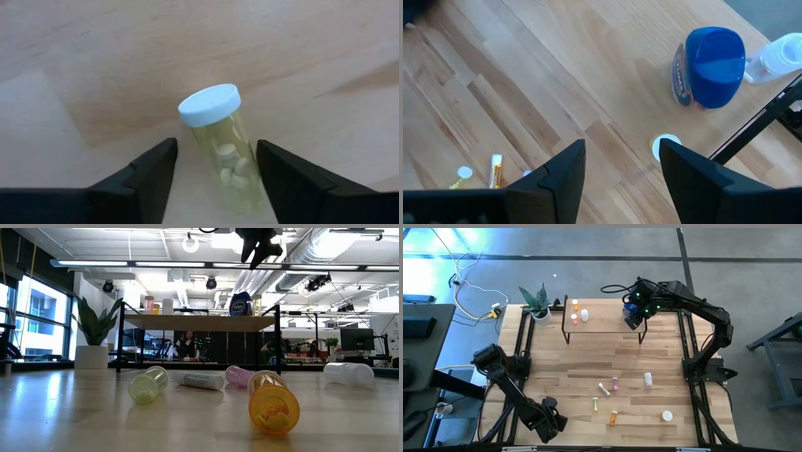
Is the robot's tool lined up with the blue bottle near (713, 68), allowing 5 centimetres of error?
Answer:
No.
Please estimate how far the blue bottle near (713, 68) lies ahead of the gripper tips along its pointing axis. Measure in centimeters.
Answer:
5.7
